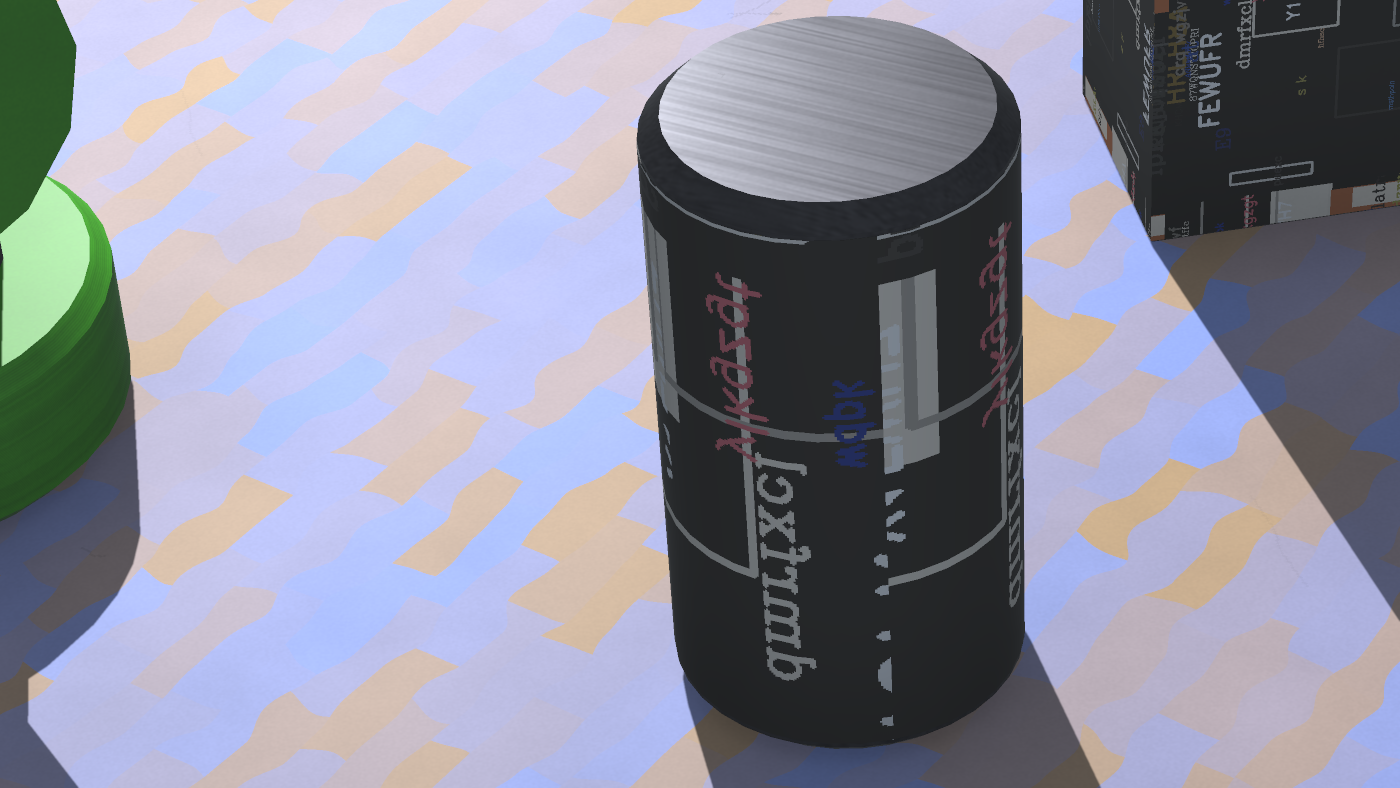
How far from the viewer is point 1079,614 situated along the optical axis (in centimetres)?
76.0

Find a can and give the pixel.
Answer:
[839, 376]

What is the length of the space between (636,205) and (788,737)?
184 mm

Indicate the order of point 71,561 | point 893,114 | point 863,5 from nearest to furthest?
point 893,114, point 71,561, point 863,5

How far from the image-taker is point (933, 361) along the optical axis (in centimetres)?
68.0

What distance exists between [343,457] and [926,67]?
179 mm

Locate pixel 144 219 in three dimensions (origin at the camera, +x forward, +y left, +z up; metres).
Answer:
(0.884, 0.123, 0.039)

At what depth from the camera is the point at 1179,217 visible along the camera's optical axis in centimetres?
85.2

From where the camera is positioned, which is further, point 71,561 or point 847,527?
point 71,561

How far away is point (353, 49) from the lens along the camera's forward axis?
36.83 inches

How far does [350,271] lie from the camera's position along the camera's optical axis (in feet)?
2.833

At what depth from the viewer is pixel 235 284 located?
2.828ft

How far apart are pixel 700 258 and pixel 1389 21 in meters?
0.221

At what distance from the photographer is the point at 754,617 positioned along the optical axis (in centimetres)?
71.5

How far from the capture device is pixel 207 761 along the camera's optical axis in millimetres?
741

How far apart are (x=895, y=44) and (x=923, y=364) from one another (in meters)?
0.059

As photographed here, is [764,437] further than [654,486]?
No

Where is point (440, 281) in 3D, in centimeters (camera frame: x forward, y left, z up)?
(85.9, 5.6, 2.4)
